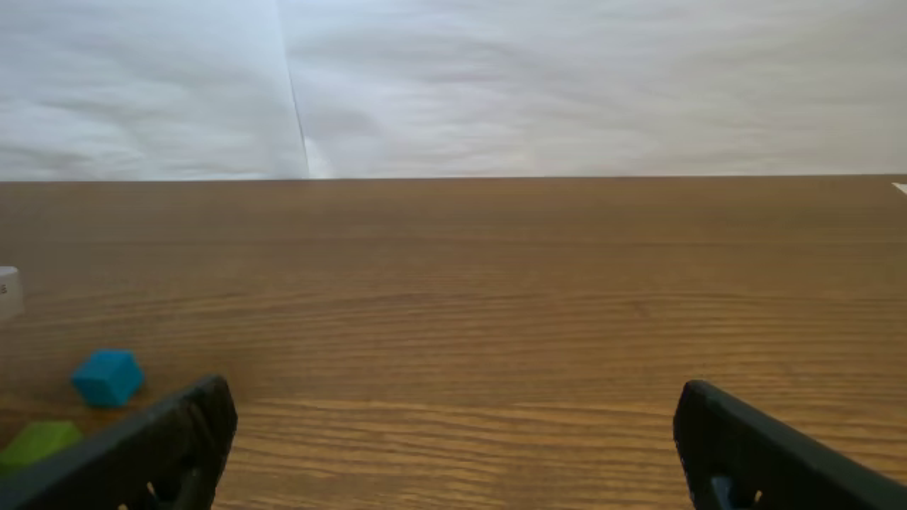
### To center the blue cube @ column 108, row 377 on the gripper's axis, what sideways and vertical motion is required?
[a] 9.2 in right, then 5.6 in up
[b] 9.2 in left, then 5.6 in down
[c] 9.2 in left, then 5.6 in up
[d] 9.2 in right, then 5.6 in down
[b]

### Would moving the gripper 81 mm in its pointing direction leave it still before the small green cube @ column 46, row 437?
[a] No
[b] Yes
[b]

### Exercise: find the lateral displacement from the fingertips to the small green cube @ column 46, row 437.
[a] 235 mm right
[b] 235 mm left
[b]

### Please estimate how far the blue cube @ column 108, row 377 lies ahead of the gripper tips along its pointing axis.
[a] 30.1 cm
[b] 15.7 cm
[b]

